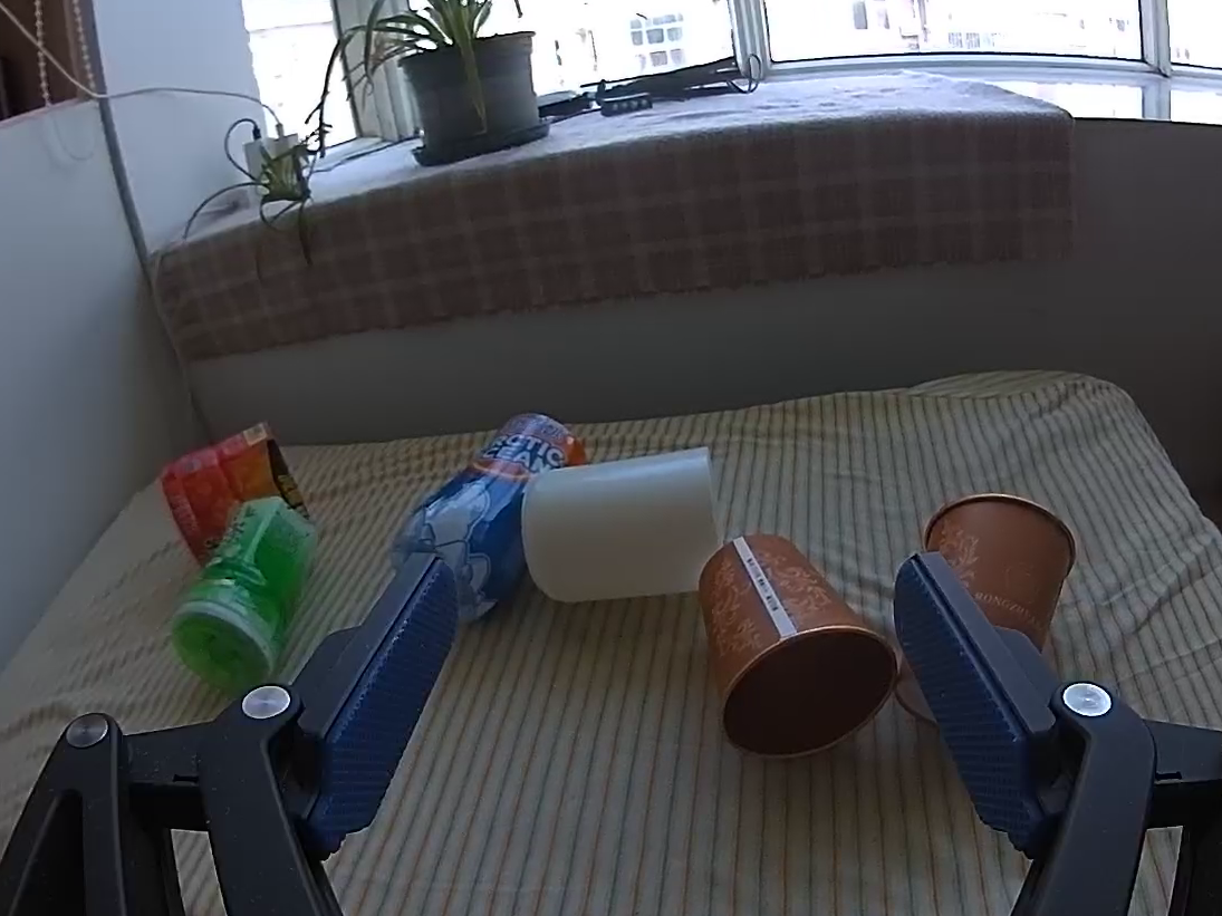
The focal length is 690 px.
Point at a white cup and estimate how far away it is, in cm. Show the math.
Position in the image: (606, 530)
Edges: (612, 462), (628, 596)
Size in pixels = √((628 - 612)² + (596 - 462)²) = 135 px
Actual size ≈ 6.6 cm
Distance from the camera = focal length · actual size / size in pixels = 690 · 6.6 / 135 = 33.7 cm
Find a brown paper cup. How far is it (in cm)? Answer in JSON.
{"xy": [798, 666], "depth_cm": 25.7}
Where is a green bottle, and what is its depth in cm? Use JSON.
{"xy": [233, 620], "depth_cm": 28.2}
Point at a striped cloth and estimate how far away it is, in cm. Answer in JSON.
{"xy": [575, 877], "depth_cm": 20.8}
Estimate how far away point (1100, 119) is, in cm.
47.3
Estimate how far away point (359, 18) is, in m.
1.071
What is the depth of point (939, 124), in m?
0.492
